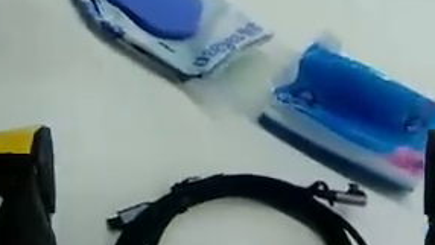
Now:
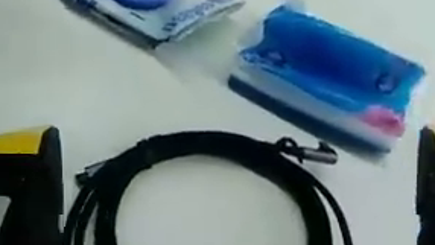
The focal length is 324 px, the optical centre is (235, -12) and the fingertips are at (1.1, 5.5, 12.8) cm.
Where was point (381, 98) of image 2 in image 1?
[408, 139]
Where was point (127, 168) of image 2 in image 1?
[164, 213]
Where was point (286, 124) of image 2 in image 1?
[317, 164]
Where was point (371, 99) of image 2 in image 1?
[400, 141]
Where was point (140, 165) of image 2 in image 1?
[176, 209]
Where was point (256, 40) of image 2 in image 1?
[289, 79]
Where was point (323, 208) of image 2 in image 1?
out of view
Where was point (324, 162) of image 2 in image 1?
[354, 204]
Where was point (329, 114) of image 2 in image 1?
[357, 154]
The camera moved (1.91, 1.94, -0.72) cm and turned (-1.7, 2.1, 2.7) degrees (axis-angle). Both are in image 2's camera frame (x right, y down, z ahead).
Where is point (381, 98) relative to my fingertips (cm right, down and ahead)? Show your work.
In image 1: (408, 139)
Lens distortion: too large to triangulate
Estimated depth ≈ 20.9 cm
Right of the camera ≈ 10.6 cm
Down from the camera ≈ 8.0 cm
Offset = (right, down, depth) − fingertips = (10.6, 8.0, 20.9) − (1.1, 5.5, 12.8) = (9.5, 2.5, 8.1) cm
Between the fingers? no
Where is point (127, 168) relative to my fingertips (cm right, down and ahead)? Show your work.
In image 1: (164, 213)
Lens distortion: too large to triangulate
Estimated depth ≈ 13.8 cm
Right of the camera ≈ -5.4 cm
Down from the camera ≈ 9.1 cm
Offset = (right, down, depth) − fingertips = (-5.4, 9.1, 13.8) − (1.1, 5.5, 12.8) = (-6.5, 3.6, 1.0) cm
Between the fingers? no
